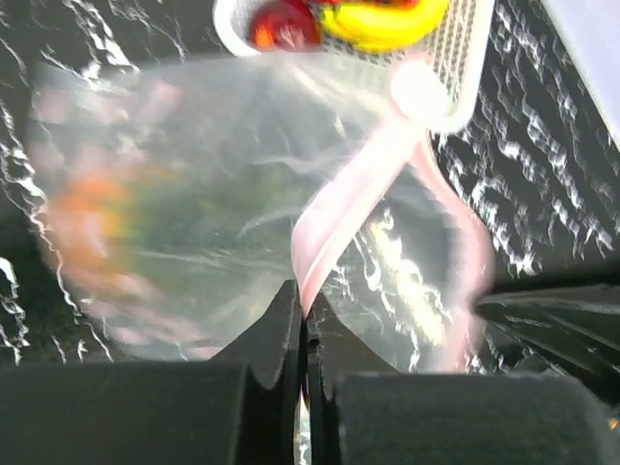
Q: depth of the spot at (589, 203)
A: about 601 mm
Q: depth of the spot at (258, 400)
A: about 44 mm
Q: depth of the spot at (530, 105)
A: about 598 mm
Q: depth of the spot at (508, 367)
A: about 529 mm
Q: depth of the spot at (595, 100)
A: about 633 mm
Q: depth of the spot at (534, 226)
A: about 570 mm
